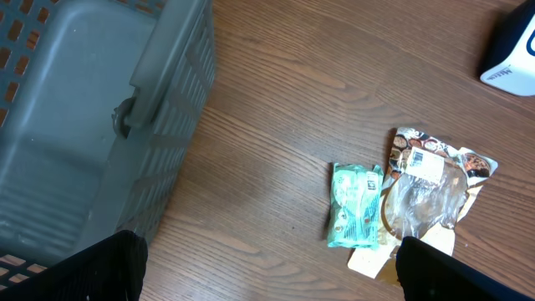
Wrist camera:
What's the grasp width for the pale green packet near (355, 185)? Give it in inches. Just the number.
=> 2.7
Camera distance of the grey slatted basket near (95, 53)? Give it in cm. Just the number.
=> 39.2
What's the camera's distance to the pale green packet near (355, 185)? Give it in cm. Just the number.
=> 38.8
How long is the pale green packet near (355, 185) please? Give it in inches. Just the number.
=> 4.5
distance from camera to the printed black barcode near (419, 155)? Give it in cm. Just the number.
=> 40.5
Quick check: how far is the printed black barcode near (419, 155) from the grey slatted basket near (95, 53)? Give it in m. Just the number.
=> 0.501
